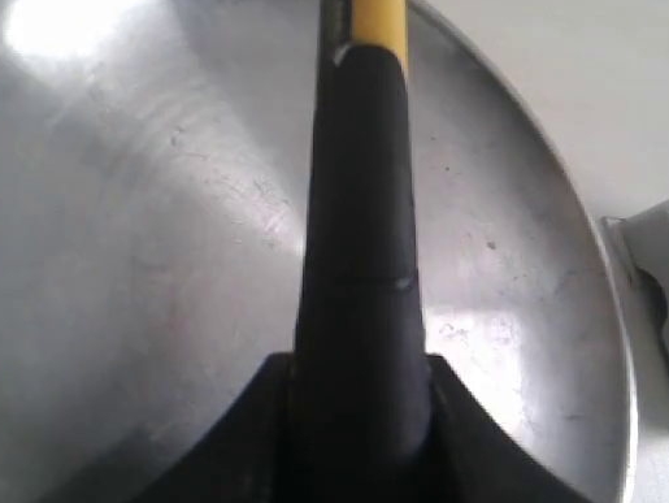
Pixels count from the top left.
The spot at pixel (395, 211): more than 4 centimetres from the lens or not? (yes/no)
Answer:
Yes
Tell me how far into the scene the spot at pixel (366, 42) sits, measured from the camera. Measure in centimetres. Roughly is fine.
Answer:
Roughly 10 centimetres
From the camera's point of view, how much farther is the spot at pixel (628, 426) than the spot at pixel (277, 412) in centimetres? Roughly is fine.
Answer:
Roughly 10 centimetres
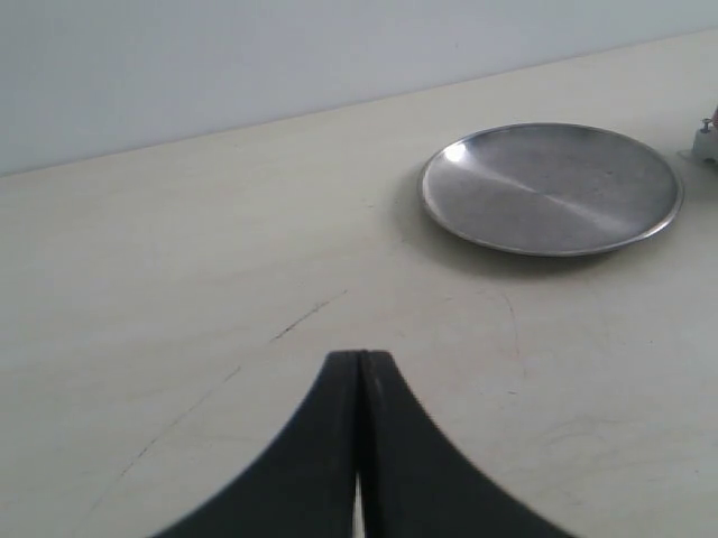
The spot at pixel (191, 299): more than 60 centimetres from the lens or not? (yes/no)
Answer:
No
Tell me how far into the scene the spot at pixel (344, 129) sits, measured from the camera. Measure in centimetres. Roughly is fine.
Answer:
Roughly 62 centimetres
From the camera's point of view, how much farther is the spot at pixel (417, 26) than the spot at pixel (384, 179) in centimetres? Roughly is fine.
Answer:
Roughly 12 centimetres
